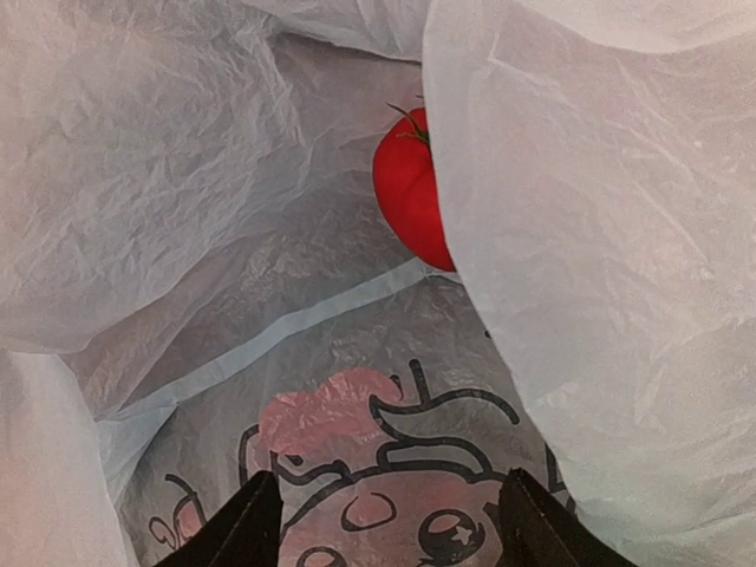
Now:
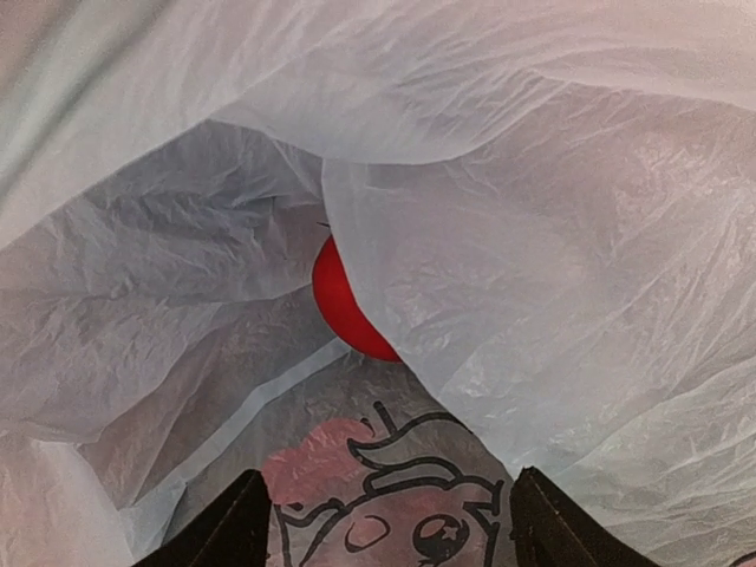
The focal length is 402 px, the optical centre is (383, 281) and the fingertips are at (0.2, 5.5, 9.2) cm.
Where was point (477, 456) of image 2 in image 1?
[512, 453]
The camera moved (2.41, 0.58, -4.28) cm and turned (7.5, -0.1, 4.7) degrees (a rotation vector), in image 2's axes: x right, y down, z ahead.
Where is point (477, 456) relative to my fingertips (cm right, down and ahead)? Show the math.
Same point in image 1: (512, 453)
Lens distortion: too large to triangulate
Depth by eye ≈ 17.6 cm
Right of the camera ≈ 4.5 cm
Down from the camera ≈ 8.4 cm
From the fingertips = (right, down, depth) - fingertips = (4.5, 8.4, 17.6) - (0.2, 5.5, 9.2) = (4.3, 2.9, 8.4) cm
Would the fingertips close on that exact spot? no
